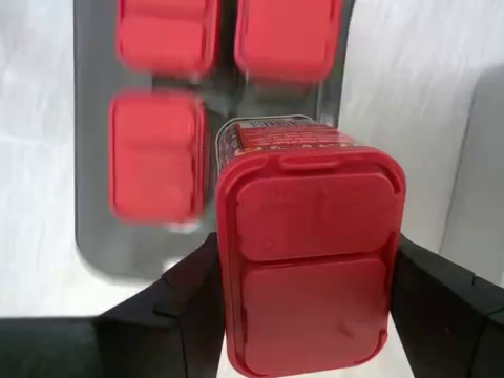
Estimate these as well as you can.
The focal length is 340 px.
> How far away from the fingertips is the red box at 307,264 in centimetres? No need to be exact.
The red box at 307,264 is 2 centimetres away.
